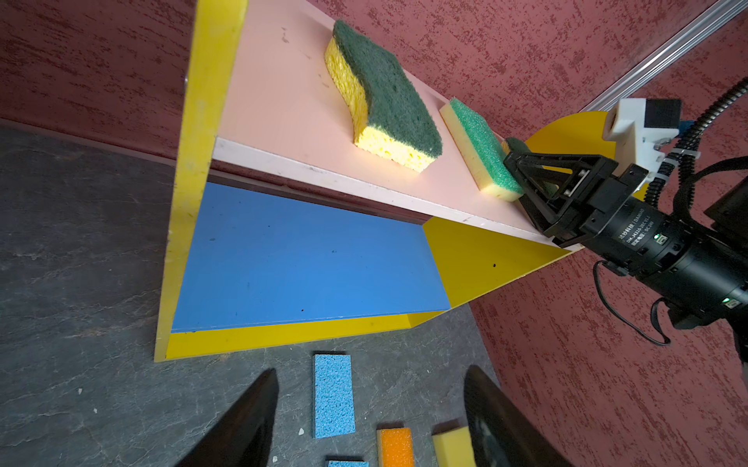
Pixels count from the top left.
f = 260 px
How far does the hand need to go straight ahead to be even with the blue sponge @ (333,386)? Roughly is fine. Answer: 25 cm
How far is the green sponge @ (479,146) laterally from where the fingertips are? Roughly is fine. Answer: right 12 cm
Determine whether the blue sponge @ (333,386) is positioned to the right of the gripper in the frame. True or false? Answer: false
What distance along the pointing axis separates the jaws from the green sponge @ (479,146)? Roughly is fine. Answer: 22 cm
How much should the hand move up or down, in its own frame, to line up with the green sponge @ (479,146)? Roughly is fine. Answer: up 4 cm
